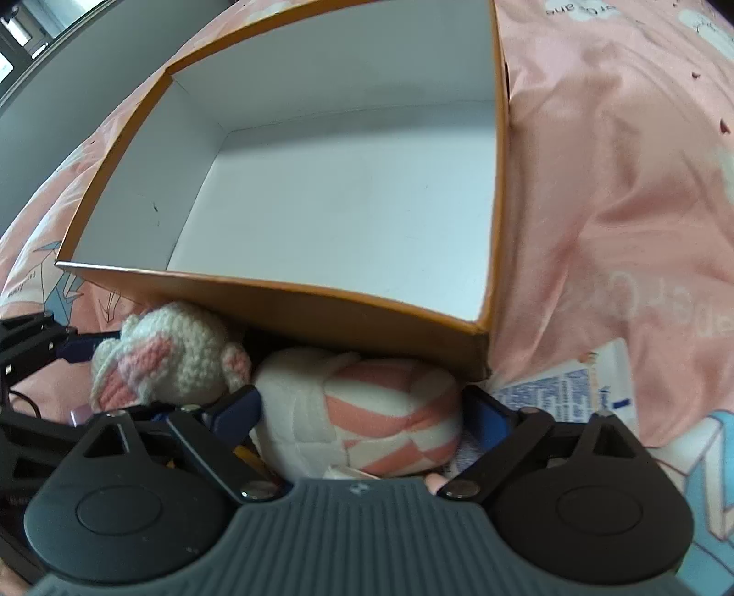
- Where along the depth axis is the surface at column 595, row 235, counting from the camera? Round it.
- 15 centimetres
- Can you tell how far the surface at column 521, row 392 is from the camera? Round it.
- 14 centimetres
- How far back from the lens is the surface at column 222, row 427? Round it.
- 10 centimetres
- How far back from the lens is the surface at column 608, row 477? Round it.
- 5 centimetres
- Let me check the distance from the surface at column 608, row 477 to the surface at column 521, row 392. Round it.
- 9 centimetres
- Camera-to-surface at column 99, row 247 range? Round it.
- 22 centimetres
